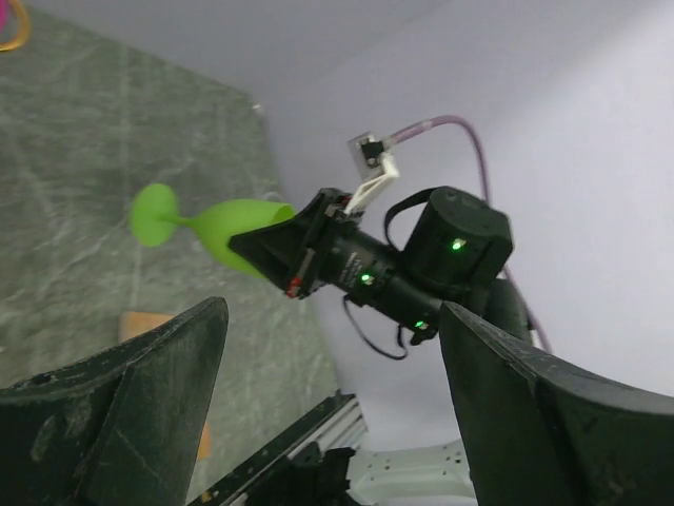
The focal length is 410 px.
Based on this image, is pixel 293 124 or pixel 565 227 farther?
pixel 293 124

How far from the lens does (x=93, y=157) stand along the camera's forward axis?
1.866 feet

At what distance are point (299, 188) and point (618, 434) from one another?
3.098ft

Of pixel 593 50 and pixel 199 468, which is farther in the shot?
pixel 593 50

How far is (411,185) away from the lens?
85.1 centimetres

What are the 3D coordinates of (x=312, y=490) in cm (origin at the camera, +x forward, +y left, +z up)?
(62.4, 3.6, -35.8)

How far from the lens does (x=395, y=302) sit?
0.34m

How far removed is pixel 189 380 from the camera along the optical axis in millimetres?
113

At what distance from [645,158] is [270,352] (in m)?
0.73

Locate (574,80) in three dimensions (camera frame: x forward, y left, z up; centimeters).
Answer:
(71.1, -41.6, 30.5)

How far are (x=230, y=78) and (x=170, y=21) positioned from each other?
21.0 centimetres

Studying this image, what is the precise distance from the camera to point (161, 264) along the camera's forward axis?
61.2 cm

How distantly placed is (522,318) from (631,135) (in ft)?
1.80

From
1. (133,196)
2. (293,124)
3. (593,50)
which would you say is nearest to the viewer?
(133,196)

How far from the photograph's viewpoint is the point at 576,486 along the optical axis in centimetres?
7.0

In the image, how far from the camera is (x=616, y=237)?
71.4 centimetres

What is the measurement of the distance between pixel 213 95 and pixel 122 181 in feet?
1.09

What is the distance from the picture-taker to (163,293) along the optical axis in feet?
1.97

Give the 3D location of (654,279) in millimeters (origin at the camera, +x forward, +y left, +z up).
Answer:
(702, -549, -42)

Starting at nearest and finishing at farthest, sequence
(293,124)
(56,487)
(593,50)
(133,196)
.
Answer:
(56,487), (133,196), (593,50), (293,124)

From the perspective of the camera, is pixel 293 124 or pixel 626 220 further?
pixel 293 124

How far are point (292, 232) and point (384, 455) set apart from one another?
39.2cm

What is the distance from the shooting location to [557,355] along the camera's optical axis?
76.8cm
